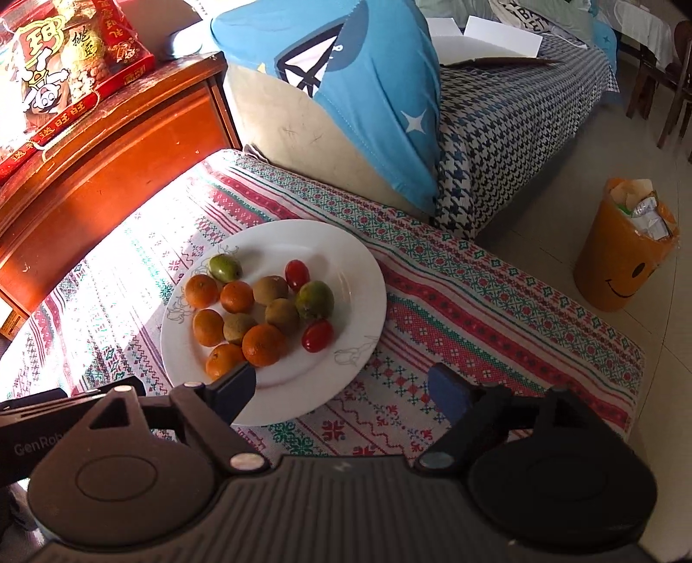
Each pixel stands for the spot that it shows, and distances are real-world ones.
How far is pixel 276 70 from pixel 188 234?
0.213 m

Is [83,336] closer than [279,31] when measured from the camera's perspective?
No

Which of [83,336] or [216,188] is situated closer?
[83,336]

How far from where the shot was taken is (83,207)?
320 millimetres

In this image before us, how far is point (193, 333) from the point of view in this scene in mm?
262

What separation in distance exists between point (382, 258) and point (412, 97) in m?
0.141

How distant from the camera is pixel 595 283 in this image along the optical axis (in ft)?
1.669

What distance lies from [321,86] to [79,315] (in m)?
0.382

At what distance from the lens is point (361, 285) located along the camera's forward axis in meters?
0.261

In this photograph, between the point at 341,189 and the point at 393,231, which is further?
the point at 341,189

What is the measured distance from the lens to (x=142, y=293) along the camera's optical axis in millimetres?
308

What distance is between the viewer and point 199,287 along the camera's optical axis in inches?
10.42

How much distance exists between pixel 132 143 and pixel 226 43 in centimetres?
17.9

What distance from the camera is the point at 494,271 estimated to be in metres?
0.252

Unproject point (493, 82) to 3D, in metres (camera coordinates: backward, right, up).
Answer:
(-0.418, 0.259, 0.355)

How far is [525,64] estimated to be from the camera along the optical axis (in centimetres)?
51.1

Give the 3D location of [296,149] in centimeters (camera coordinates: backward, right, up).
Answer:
(-36.5, -5.5, 17.3)

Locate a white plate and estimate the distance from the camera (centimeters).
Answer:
[346,259], 28.0 centimeters
